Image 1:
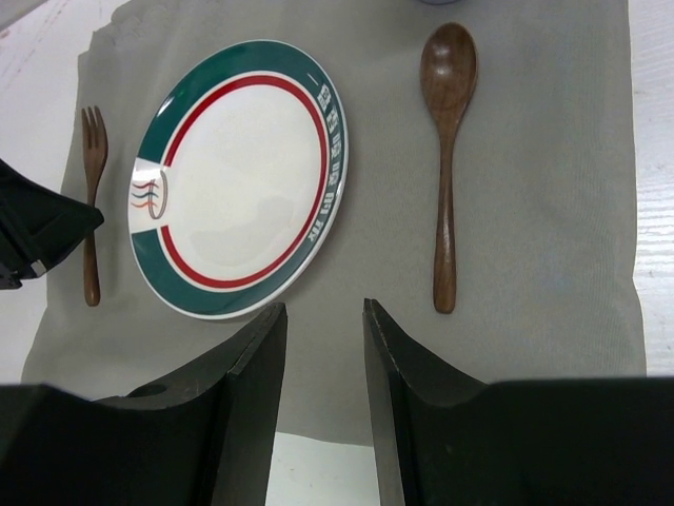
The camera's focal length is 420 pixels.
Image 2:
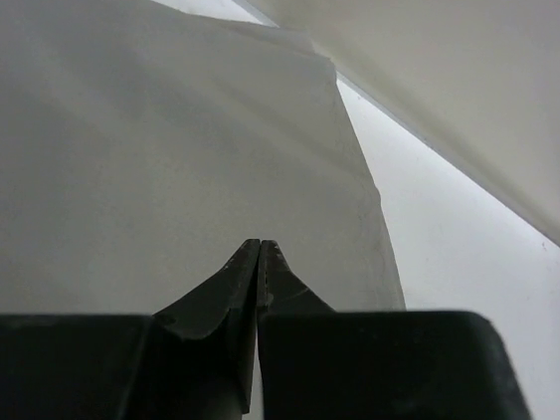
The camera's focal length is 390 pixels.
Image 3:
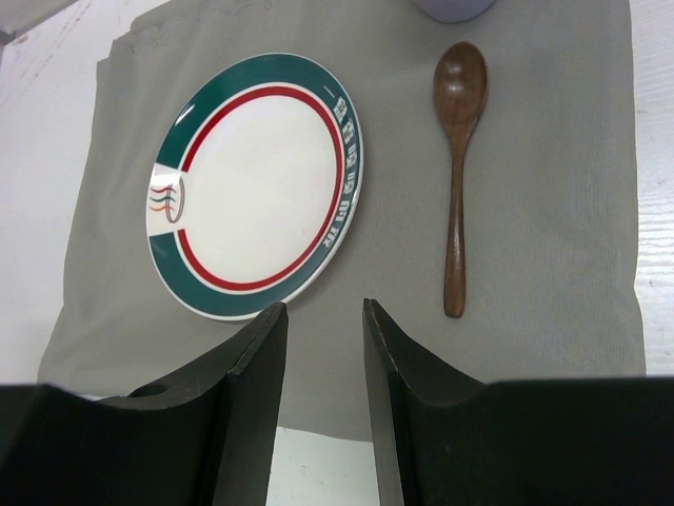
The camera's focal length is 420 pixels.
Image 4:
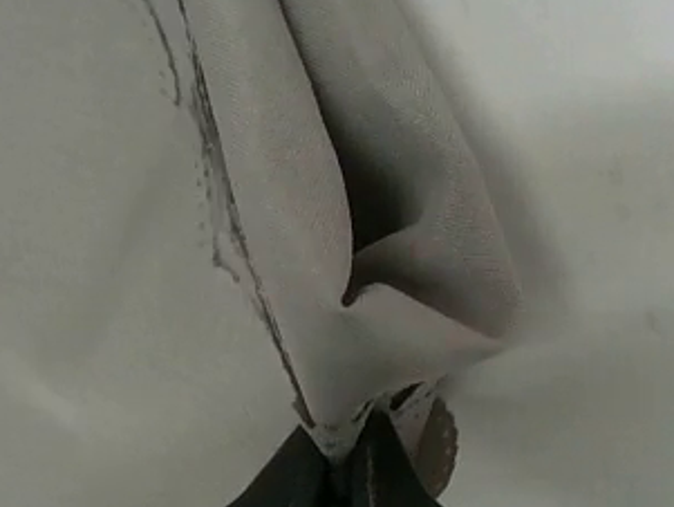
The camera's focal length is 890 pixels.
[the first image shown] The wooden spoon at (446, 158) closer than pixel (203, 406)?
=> No
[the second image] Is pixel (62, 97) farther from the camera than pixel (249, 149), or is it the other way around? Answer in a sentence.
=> Of pixel (62, 97) and pixel (249, 149), the one farther from the camera is pixel (249, 149).
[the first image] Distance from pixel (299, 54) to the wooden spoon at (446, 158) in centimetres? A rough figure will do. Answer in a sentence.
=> The real-world distance between the wooden spoon at (446, 158) and pixel (299, 54) is approximately 13cm.
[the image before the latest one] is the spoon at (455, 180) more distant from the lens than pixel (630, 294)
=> Yes
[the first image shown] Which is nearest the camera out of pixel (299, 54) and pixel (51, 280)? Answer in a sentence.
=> Pixel (299, 54) and pixel (51, 280) differ in depth, and the closer of them is pixel (299, 54).
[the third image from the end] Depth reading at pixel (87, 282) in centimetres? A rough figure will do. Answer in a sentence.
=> Pixel (87, 282) is at a depth of 24cm.
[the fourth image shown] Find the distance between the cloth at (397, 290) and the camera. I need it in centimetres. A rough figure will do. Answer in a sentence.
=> The range from the camera to the cloth at (397, 290) is 14cm.
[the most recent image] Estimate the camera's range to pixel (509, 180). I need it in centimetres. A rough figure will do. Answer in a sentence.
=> The distance between the lens and pixel (509, 180) is 14cm.
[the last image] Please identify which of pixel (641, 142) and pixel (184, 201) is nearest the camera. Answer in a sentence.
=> Of pixel (641, 142) and pixel (184, 201), the lower depth value goes to pixel (641, 142).
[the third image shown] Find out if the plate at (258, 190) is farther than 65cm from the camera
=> No
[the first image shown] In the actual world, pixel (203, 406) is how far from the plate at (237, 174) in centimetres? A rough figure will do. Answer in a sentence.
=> As the crow flies, pixel (203, 406) to the plate at (237, 174) is 27cm.
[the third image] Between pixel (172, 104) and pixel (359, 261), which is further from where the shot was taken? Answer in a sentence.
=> Seen from the camera, of pixel (359, 261) and pixel (172, 104) the further one is pixel (172, 104).
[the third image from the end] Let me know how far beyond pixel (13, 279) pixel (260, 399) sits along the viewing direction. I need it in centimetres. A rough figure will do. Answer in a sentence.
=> Compared with pixel (13, 279), pixel (260, 399) is farther from the lens by 6cm.
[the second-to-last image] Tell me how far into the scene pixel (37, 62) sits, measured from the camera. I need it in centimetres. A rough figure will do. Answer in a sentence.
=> The depth of pixel (37, 62) is 56cm.
